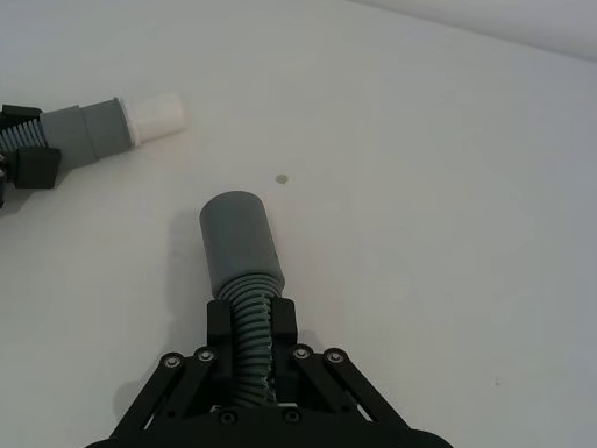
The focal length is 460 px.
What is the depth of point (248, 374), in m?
0.15
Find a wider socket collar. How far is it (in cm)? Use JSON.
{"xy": [240, 241], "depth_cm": 17.4}
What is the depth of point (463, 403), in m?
0.15
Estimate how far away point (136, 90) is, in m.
0.23
